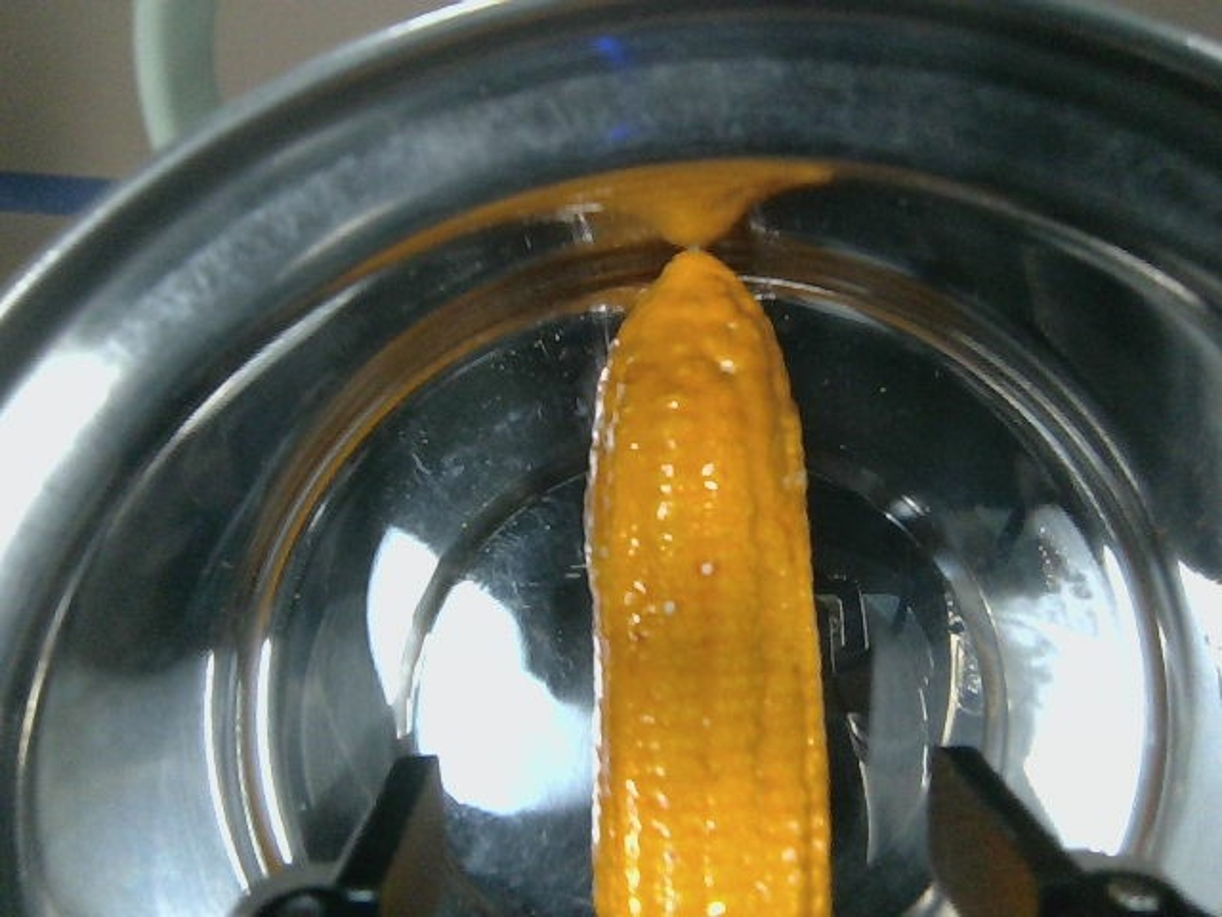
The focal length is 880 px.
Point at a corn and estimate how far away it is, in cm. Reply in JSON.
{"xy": [707, 574], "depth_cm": 15.1}
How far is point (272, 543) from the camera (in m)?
0.175
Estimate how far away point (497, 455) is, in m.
0.194
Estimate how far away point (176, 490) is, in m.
0.143
